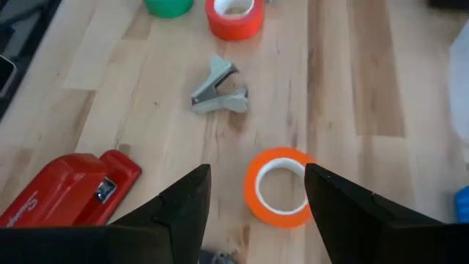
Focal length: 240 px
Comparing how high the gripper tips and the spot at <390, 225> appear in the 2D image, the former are higher.
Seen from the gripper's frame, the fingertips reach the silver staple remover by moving 39mm to the left, 4mm up and 122mm forward.
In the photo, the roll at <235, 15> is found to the left of the gripper.
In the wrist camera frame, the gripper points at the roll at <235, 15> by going up.
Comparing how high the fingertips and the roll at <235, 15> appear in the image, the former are lower.
